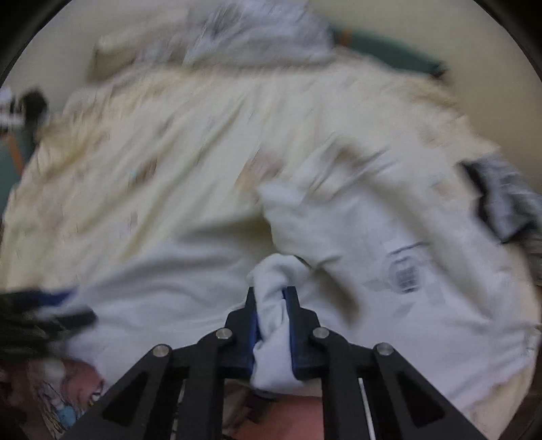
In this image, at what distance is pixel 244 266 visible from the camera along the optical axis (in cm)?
18.6

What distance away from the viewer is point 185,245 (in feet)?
0.621

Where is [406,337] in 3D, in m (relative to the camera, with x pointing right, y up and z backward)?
(0.123, -0.094, -0.145)

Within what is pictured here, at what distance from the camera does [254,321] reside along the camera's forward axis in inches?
3.52

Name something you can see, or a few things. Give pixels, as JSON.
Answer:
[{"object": "grey crumpled blanket", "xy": [257, 37]}]

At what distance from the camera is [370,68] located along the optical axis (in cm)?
60.0

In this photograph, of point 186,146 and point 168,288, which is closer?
point 168,288

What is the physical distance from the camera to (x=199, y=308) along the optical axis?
16.5cm

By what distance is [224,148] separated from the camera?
269 mm

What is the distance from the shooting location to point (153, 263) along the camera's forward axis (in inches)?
6.96

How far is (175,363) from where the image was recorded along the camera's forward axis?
0.063m

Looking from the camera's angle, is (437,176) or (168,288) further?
(437,176)

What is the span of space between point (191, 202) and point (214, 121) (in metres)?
0.194

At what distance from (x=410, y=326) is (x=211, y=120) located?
1.369ft

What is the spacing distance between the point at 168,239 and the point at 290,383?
0.177 meters

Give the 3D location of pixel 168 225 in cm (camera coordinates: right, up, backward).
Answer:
(-11.0, 1.0, -20.3)

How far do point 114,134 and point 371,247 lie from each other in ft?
1.844

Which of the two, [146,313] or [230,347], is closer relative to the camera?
[230,347]
